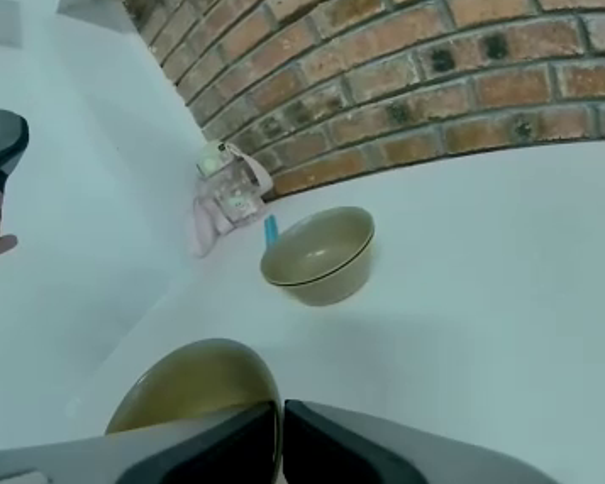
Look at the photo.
Tell me the distance from the viewpoint to the spot at pixel (105, 249). I need it in inches. Number only.
16.2
Tell me the distance between the spot at pixel (314, 390) and the spot at pixel (251, 63). I need it in inches. Number only.
20.9
Now determine: the spot at pixel (217, 288) or the spot at pixel (314, 390), which is farther from the camera?
spot at pixel (217, 288)
What's the extra depth of the spot at pixel (251, 63) beyond the spot at pixel (234, 325)? I need it in inches. Number only.
6.1
Say the depth of the spot at pixel (307, 251). I need it in inches. Number only.
11.5
Camera-to-spot at pixel (436, 65) range? I need it in inches. Number only.
12.6
what's the real distance the spot at pixel (436, 65) to the spot at pixel (217, 288)
I need it in inches. Number only.
18.5
